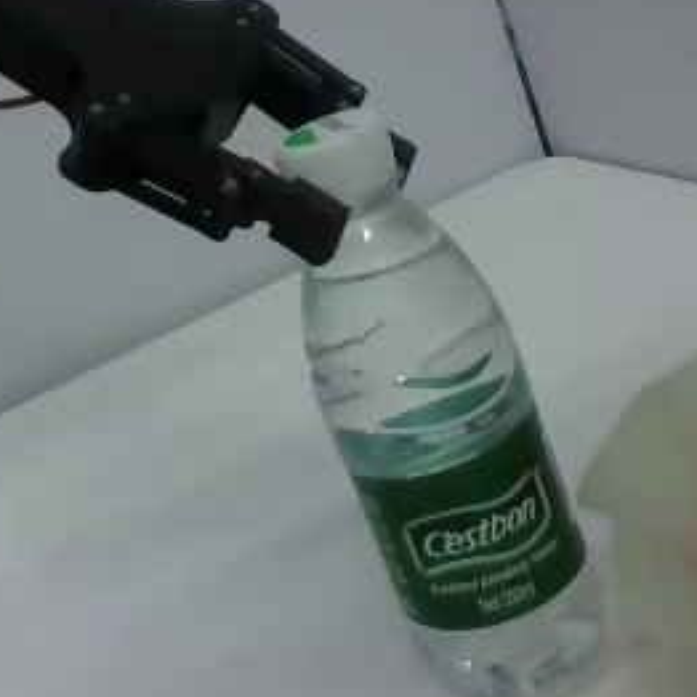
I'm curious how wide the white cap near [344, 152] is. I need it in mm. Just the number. 26
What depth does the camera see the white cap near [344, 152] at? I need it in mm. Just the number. 436
